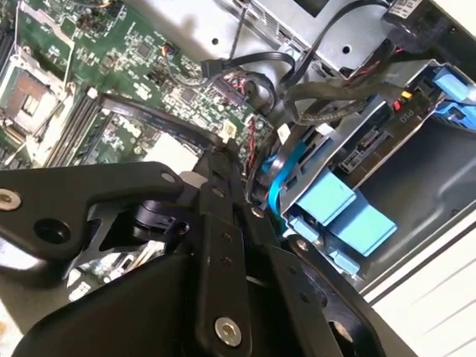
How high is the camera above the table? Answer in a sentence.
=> The camera is 13.2 in above the table.
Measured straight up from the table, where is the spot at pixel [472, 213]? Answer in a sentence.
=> Relative to the table, the height of the spot at pixel [472, 213] is 6.4 in.
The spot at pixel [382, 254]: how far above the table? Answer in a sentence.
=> Relative to the table, the height of the spot at pixel [382, 254] is 5.5 in.
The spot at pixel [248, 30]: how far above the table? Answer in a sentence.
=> The spot at pixel [248, 30] is 0.0 in above the table.
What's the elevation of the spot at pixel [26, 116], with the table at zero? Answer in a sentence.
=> Relative to the table, the height of the spot at pixel [26, 116] is 0.0 in.
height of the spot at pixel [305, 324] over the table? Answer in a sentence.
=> Relative to the table, the height of the spot at pixel [305, 324] is 10.8 in.
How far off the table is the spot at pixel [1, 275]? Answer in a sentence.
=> The spot at pixel [1, 275] is 11.2 in above the table.
